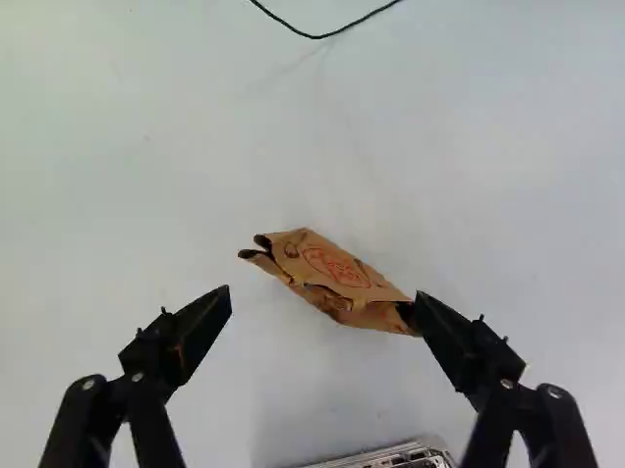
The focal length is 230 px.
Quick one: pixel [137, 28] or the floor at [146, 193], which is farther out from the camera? It's pixel [137, 28].
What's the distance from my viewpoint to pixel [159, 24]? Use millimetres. Close to 953 millimetres.
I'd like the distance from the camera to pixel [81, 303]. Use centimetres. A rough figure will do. Close to 76 centimetres.
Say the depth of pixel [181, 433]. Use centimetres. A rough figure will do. 67 centimetres or so.
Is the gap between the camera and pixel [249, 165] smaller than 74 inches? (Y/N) Y
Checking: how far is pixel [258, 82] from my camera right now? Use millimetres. I'd say 880 millimetres.
